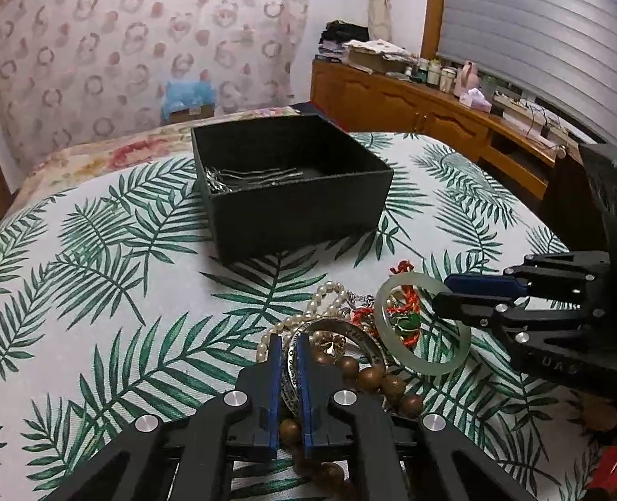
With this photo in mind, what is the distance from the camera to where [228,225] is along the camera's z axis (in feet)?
0.54

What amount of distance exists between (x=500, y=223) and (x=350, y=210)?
0.663 ft

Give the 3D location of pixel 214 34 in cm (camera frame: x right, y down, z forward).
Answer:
(-59.9, -149.2, 146.6)

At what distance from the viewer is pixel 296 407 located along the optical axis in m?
0.11

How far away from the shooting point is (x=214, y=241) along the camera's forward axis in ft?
0.60

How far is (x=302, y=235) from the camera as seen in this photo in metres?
0.20

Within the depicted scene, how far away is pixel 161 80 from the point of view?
1505 mm

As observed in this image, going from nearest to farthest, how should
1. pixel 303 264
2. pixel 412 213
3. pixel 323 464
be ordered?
pixel 323 464 → pixel 303 264 → pixel 412 213

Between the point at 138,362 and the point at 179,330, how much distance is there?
0.03m

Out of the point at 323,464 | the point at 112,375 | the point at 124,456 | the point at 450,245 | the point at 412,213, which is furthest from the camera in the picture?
the point at 412,213

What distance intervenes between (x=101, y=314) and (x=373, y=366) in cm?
16.7

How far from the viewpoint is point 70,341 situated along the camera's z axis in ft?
0.42

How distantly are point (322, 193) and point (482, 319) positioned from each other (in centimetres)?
12.3

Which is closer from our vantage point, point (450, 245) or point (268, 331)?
point (268, 331)

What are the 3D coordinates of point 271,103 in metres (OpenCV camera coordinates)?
(-0.261, -1.129, 1.978)

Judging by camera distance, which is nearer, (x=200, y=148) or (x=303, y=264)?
(x=303, y=264)

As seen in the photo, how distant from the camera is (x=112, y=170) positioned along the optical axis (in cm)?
84.3

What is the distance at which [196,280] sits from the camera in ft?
0.58

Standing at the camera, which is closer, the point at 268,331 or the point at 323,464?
the point at 323,464

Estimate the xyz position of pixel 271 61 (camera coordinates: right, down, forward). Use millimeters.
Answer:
(-244, -1392, 1760)

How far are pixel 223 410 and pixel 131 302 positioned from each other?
0.13 meters

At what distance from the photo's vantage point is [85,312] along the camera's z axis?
145 mm

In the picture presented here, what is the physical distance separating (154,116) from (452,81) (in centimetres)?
192.0
